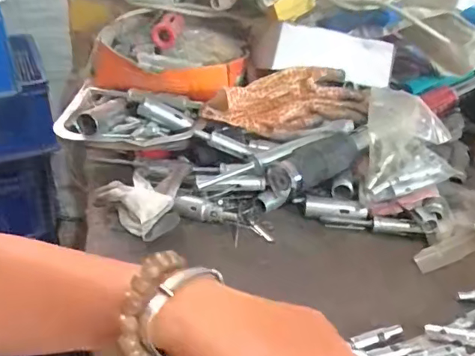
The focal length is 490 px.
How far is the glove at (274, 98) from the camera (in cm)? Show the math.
Edges: (211, 120), (353, 89)
Physical span ≈ 18.3 cm
Apparent span = √((353 − 211)² + (120 − 89)²) = 145 px
Depth = focal length × physical span ÷ apparent span = 490 × 18.3 ÷ 145 = 61.8 cm
